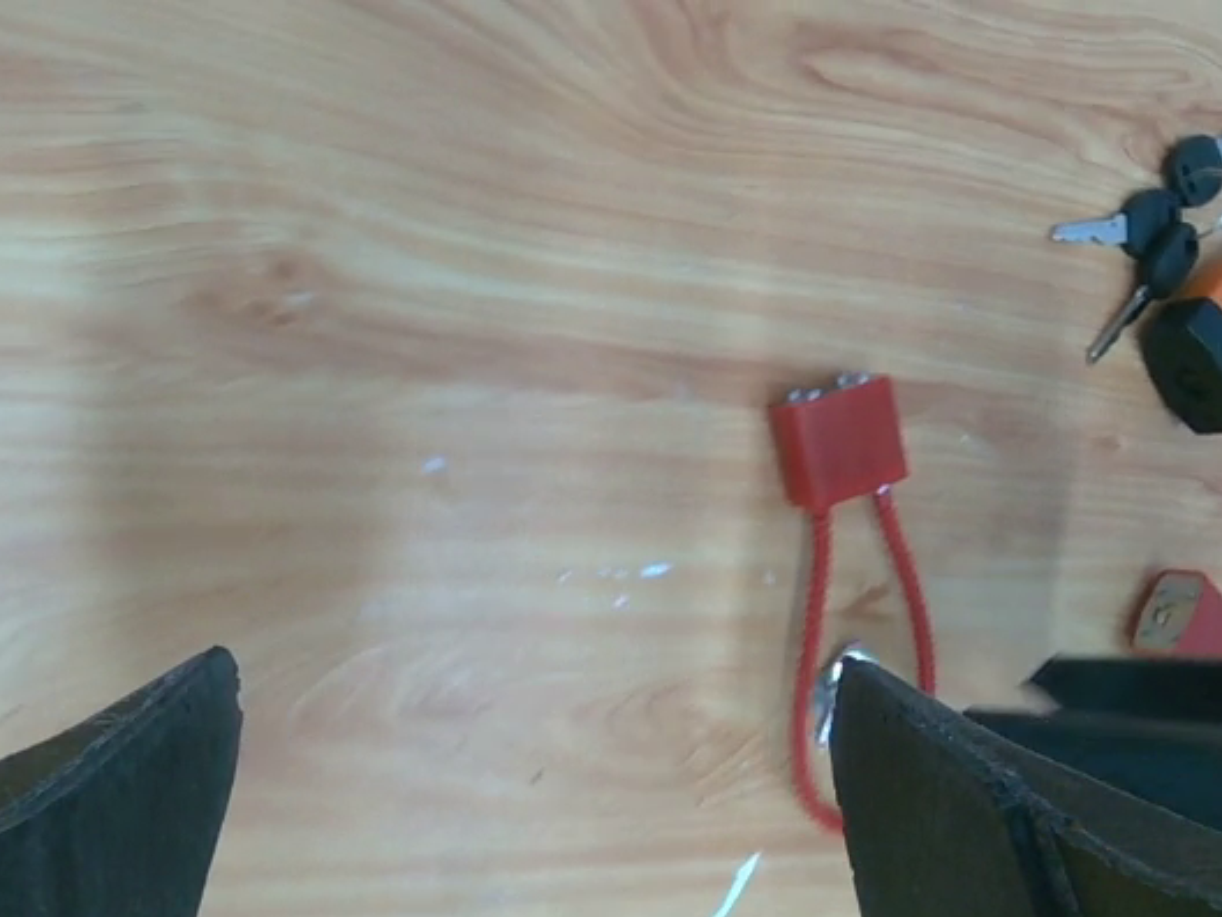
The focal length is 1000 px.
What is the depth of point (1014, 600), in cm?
33.3
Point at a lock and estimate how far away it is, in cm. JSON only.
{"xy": [1218, 329], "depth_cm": 31.9}
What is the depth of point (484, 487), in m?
0.261
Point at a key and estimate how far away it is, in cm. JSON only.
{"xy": [1165, 267], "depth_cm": 32.6}
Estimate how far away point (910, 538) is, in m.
0.314
